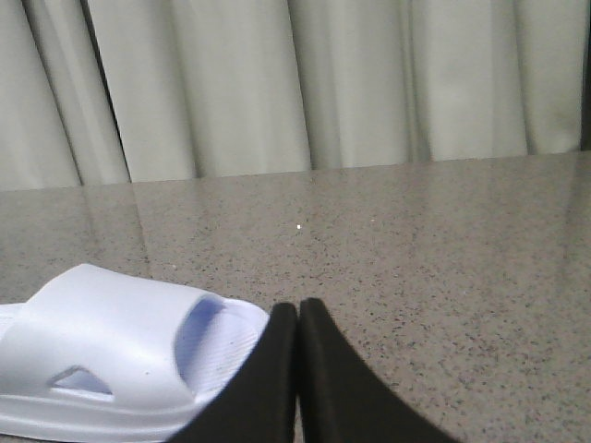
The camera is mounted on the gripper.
Q: Can you tell me how I should move the hand, sideways, vertically and forward or back, to get to the slipper @ (x=114, y=357)?
A. right by 9 centimetres, down by 7 centimetres, forward by 8 centimetres
B. left by 9 centimetres, up by 7 centimetres, forward by 8 centimetres
C. left by 9 centimetres, down by 7 centimetres, forward by 8 centimetres
D. right by 9 centimetres, up by 7 centimetres, forward by 8 centimetres
A: C
